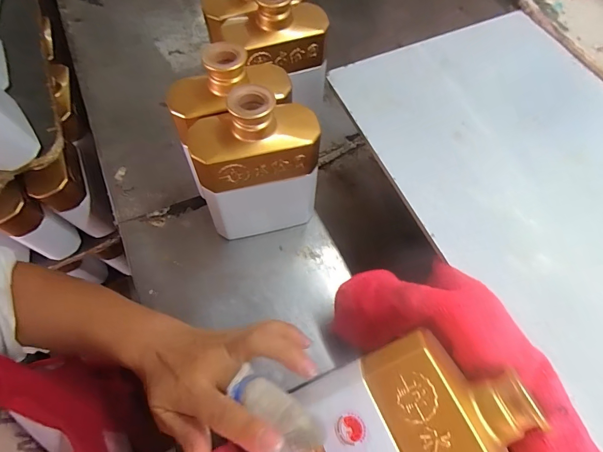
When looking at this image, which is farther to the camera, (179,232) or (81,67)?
(81,67)

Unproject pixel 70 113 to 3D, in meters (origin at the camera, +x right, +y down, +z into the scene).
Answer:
(-0.328, -0.160, 0.520)

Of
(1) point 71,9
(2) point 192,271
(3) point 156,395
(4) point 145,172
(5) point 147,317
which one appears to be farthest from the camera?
(1) point 71,9

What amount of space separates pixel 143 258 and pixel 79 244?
24.4 cm

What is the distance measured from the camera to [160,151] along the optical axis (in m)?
0.464

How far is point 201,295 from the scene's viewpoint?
0.378 meters

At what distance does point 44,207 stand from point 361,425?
0.495 m

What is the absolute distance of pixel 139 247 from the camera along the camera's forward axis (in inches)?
15.99

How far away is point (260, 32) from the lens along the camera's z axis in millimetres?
366

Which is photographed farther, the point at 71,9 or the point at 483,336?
the point at 71,9

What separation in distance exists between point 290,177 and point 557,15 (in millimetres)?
328

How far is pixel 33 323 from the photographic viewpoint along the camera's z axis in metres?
0.316

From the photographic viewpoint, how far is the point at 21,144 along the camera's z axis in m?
0.408

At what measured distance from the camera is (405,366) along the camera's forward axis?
216 mm

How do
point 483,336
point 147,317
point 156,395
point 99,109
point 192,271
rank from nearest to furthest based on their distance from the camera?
point 483,336, point 156,395, point 147,317, point 192,271, point 99,109

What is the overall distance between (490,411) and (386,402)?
0.186ft

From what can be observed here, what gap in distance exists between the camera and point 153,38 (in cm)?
56.1

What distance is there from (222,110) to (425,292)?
22.2 centimetres

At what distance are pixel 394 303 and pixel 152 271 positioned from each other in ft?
0.848

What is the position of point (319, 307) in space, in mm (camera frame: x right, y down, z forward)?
(18, 84, 377)

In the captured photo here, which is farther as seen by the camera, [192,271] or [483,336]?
[192,271]

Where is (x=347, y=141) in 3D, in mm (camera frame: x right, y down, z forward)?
(59, -109, 474)

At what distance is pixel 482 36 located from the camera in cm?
38.5
